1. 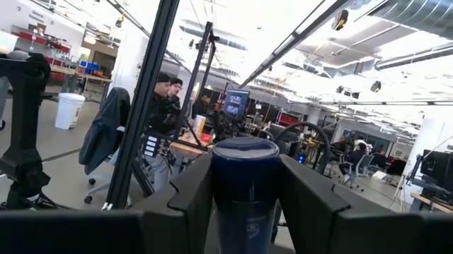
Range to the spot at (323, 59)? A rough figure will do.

approximately 5.2 m

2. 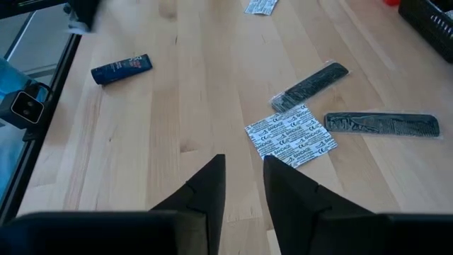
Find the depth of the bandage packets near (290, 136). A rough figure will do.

approximately 0.3 m

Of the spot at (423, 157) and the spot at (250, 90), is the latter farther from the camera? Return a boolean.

true

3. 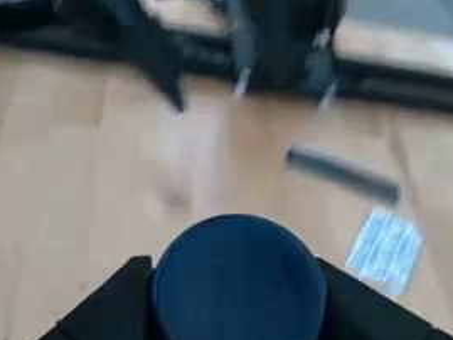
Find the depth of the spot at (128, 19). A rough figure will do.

approximately 0.2 m

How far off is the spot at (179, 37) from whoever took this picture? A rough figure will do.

approximately 0.7 m

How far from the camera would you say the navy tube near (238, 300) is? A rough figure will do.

approximately 0.1 m

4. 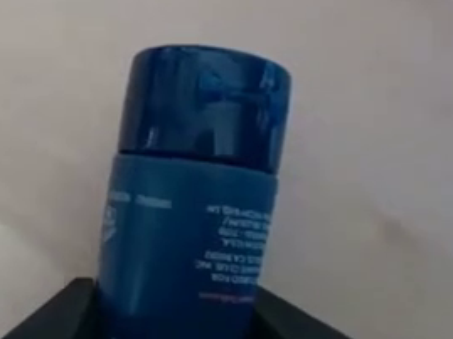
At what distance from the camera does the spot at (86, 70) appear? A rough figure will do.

approximately 0.1 m

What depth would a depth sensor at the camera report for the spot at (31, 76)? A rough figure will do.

approximately 0.1 m

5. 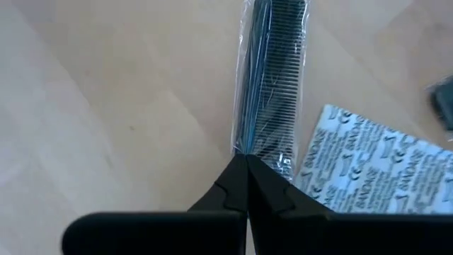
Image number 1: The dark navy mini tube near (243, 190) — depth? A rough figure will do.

approximately 0.1 m

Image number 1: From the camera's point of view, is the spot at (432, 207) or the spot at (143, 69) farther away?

the spot at (432, 207)

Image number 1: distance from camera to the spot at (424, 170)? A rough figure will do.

approximately 3.5 m

